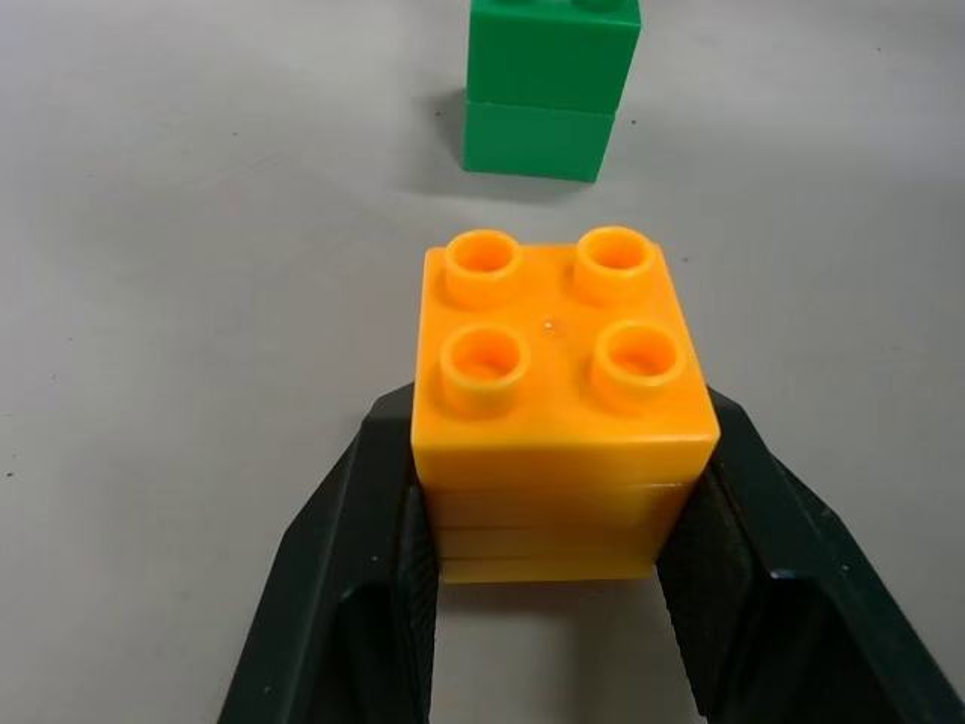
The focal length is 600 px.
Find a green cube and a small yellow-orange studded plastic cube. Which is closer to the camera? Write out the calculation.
Green cube: pixel (548, 53), depth: about 12.1 cm
Small yellow-orange studded plastic cube: pixel (558, 370), depth: about 7.1 cm
Compare the depths: 7.1 < 12.1
Closer to the camera: small yellow-orange studded plastic cube
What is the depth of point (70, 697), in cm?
8.2
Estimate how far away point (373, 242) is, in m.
0.130
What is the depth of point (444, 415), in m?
0.067
